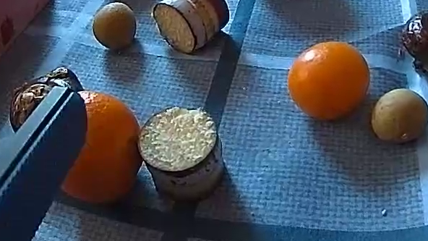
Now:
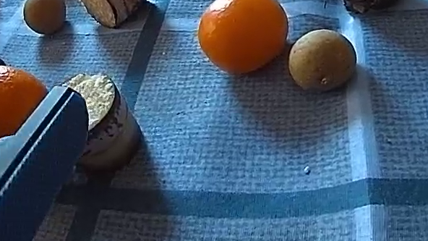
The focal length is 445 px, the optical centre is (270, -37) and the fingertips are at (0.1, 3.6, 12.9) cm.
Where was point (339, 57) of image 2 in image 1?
[418, 117]
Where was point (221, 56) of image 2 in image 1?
[309, 102]
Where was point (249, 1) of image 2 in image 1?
[339, 54]
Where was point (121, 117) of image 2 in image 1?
[217, 154]
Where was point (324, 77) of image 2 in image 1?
[404, 133]
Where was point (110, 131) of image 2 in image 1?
[207, 167]
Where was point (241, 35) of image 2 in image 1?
[330, 86]
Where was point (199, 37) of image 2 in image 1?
[285, 80]
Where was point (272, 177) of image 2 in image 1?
[353, 217]
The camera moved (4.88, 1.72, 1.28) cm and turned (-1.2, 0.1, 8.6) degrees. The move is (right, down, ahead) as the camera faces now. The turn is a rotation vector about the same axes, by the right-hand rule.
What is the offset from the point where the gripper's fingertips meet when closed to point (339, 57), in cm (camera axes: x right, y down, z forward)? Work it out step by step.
Match in image 1: (418, 117)
Lens distortion: too large to triangulate
Depth ≈ 17.3 cm
Right of the camera ≈ 2.8 cm
Down from the camera ≈ 3.8 cm
Offset = (right, down, depth) − fingertips = (2.8, 3.8, 17.3) − (0.1, 3.6, 12.9) = (2.7, 0.2, 4.4) cm
Between the fingers? no
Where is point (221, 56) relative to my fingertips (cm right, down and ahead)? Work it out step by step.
Match in image 1: (309, 102)
Lens distortion: small
Corrected for the turn = (309, 102) rotated by (1.2, -0.1, -8.6) degrees = (328, 85)
Parallax in x = 328 − 221 = 107 px
Pixels from centre = 328 − 270 = 58 px
Depth = (focal length × move right − pixels from centre × move ahead) / parallax = (445 × 4.88 − 58 × 1.28) / 107 = (2171.6 − 74.24) / 107 = 2097.36 / 107 = 19.6 cm
Right of the camera = (x − centre x) × depth / focal length = (221 − 270) × 19.6 / 445 = -2.2 cm
Down from the camera = (y − centre y) × depth / focal length = (56 − (-37)) × 19.6 / 445 = 4.1 cm
Offset = (right, down, depth) − fingertips = (-2.2, 4.1, 19.6) − (0.1, 3.6, 12.9) = (-2.3, 0.5, 6.7) cm
Between the fingers? no
